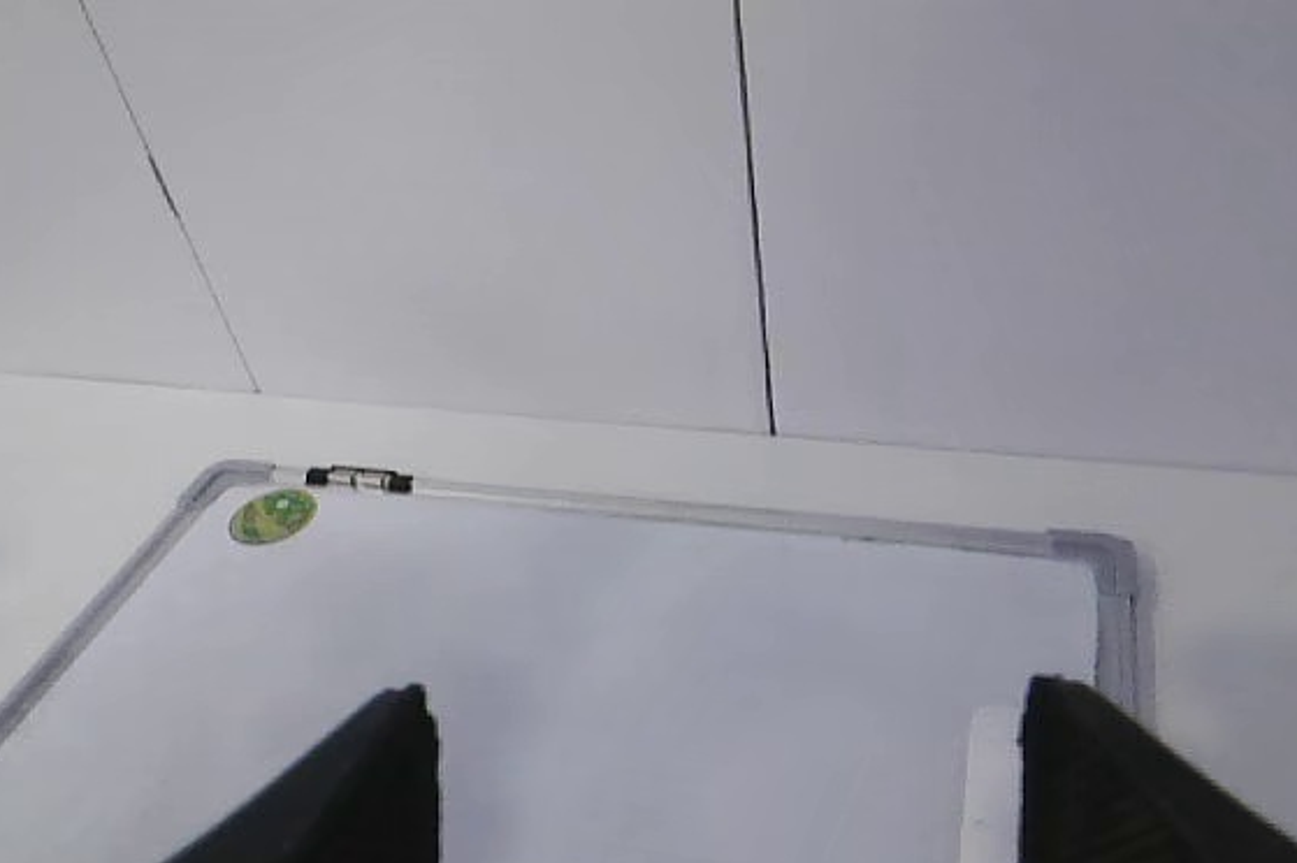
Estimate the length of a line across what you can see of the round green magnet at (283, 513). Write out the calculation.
Actual size ≈ 5.6 cm
Endpoints: (230, 532), (315, 503)
Apparent size = sqrt((315 - 230)^2 + (532 - 503)^2) = 90 px
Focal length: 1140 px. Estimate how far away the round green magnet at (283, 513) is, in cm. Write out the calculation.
Depth = focal length * actual size / apparent size = 1140 * 5.6 / 90 = 70.9 cm
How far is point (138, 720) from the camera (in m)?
0.630
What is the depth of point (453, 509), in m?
0.739
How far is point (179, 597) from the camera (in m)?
0.703
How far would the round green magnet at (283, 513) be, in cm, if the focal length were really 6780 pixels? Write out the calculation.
Depth = focal length * actual size / apparent size = 6780 * 5.6 / 90 = 421.9 cm
